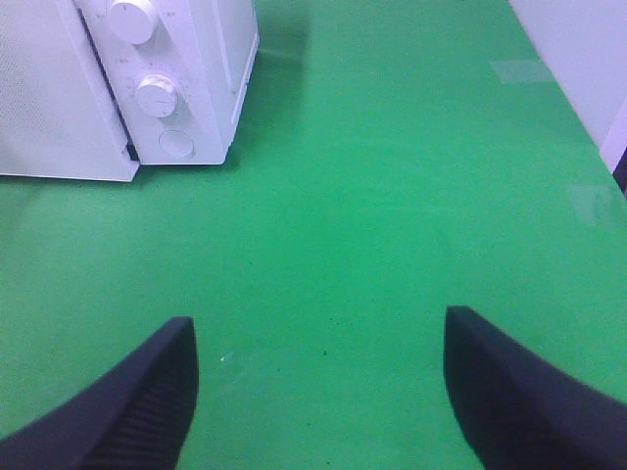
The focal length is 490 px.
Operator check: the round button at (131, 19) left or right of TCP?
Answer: Left
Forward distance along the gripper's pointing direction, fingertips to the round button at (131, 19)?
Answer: ~33.1 cm
